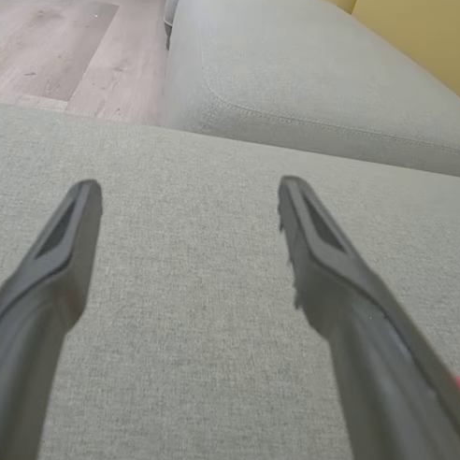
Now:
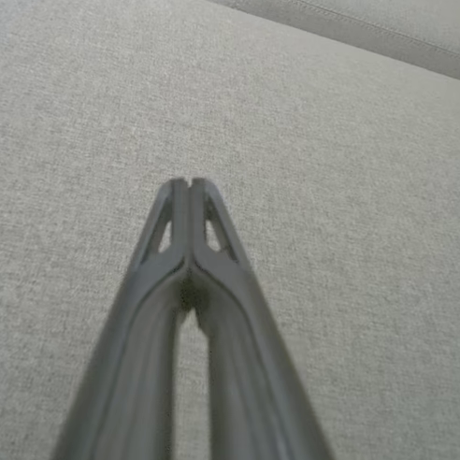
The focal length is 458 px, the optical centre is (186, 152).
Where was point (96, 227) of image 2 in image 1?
[76, 365]
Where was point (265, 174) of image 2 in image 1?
[224, 295]
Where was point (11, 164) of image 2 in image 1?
hidden
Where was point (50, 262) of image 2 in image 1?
hidden
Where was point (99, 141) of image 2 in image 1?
hidden
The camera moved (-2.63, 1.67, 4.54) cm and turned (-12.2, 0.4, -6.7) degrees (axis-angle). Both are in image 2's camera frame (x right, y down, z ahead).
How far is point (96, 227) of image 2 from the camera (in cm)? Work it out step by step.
Same point in image 1: (76, 365)
Lens distortion: small
Without the rotation = (76, 365) rotated by (12.2, -0.4, 6.7) degrees = (63, 243)
Shift in x = 63 - 96 = -33 px
Pixels from centre = 63 - 186 = -123 px
Depth = (focal length * move right - pixels from centre * move ahead) / shift = (458 * (-2.63) - (-123) * 4.54) / (-33) = (-1204.54 - (-558.42)) / (-33) = -646.12 / (-33) = 19.6 cm
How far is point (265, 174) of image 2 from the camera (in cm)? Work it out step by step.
Same point in image 1: (224, 295)
Lens distortion: small
Without the rotation = (224, 295) rotated by (12.2, -0.4, 6.7) degrees = (209, 196)
Shift in x = 209 - 265 = -56 px
Pixels from centre = 209 - 186 = 23 px
Depth = (focal length * move right - pixels from centre * move ahead) / shift = (458 * (-2.63) - 23 * 4.54) / (-56) = (-1204.54 - 104.42) / (-56) = -1308.96 / (-56) = 23.4 cm
